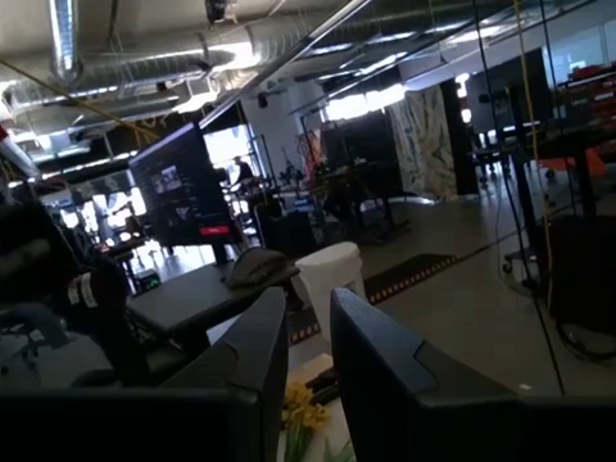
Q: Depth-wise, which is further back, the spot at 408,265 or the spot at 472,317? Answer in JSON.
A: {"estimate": "spot at 408,265"}
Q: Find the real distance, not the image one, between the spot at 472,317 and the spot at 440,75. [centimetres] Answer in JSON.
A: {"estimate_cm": 343}
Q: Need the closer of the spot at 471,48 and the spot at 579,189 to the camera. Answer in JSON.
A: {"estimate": "spot at 579,189"}
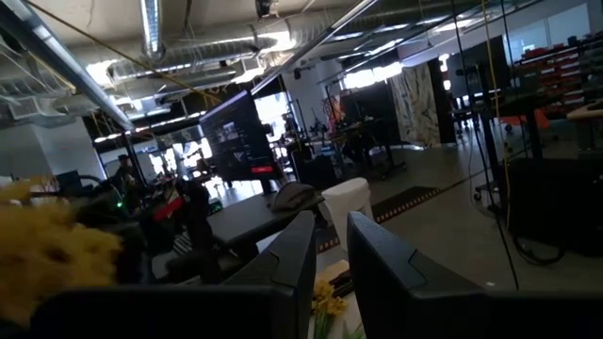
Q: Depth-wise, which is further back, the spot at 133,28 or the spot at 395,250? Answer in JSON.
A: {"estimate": "spot at 133,28"}
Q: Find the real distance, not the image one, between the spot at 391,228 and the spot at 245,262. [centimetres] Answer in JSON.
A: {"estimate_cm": 224}
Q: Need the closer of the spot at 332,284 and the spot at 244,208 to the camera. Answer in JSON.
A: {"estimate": "spot at 332,284"}
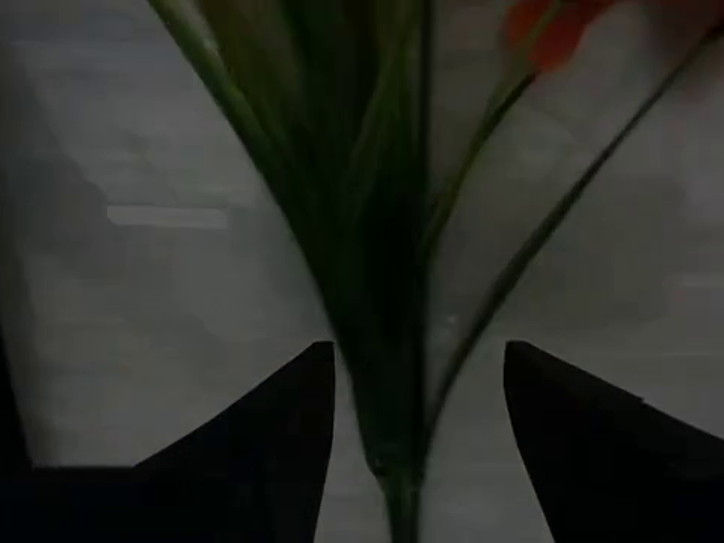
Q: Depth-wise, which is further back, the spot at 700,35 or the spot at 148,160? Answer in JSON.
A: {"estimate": "spot at 148,160"}
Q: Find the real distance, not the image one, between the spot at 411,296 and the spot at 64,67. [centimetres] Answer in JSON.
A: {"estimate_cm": 11}
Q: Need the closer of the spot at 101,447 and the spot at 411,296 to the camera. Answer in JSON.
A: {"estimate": "spot at 411,296"}
